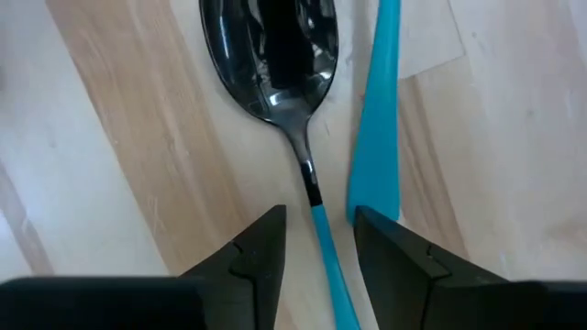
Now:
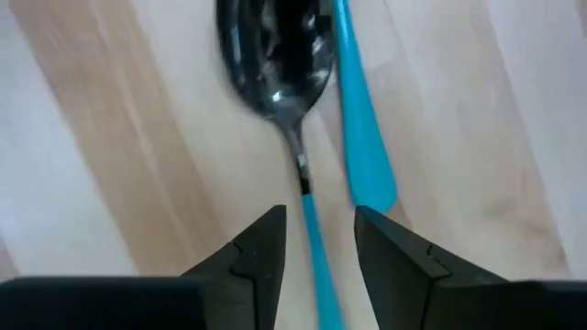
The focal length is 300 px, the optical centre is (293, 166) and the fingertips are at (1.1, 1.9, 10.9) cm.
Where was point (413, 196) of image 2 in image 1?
[466, 210]
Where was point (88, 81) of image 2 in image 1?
[122, 80]
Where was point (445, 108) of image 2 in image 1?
[509, 113]
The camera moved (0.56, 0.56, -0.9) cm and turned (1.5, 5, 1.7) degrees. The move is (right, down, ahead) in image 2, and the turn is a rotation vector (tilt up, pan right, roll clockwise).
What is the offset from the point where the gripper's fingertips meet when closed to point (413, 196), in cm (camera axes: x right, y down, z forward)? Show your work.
Same point in image 1: (466, 210)
Lens distortion: small
Without the rotation = (466, 210) rotated by (-1.5, -5, -1.7) degrees = (435, 211)
Disparity in x = 435 - 413 = 22 px
Pixels from centre = 435 - 293 = 142 px
Depth = (focal length × move right - pixels from centre × move ahead) / disparity = (300 × 0.56 - 142 × (-0.9)) / 22 = (168 - (-127.8)) / 22 = 295.8 / 22 = 13.4 cm
Right of the camera = (x - centre x) × depth / focal length = (413 - 293) × 13.4 / 300 = 5.4 cm
Down from the camera = (y - centre y) × depth / focal length = (196 - 166) × 13.4 / 300 = 1.3 cm
From the fingertips = (right, down, depth) - fingertips = (5.4, 1.3, 13.4) - (1.1, 1.9, 10.9) = (4.3, -0.6, 2.5) cm
Between the fingers? no
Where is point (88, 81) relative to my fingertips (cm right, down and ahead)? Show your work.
Same point in image 1: (122, 80)
Lens distortion: small
Without the rotation = (122, 80) rotated by (-1.5, -5, -1.7) degrees = (84, 90)
Disparity in y = 90 - 81 = 9 px, too small to triangulate
Estimated depth ≈ 10.8 cm
Right of the camera = (x - centre x) × depth / focal length = (88 - 293) × 10.8 / 300 = -7.4 cm
Down from the camera = (y - centre y) × depth / focal length = (81 - 166) × 10.8 / 300 = -3.1 cm
From the fingertips = (right, down, depth) - fingertips = (-7.4, -3.1, 10.8) - (1.1, 1.9, 10.9) = (-8.5, -5.0, -0.1) cm
Between the fingers? no
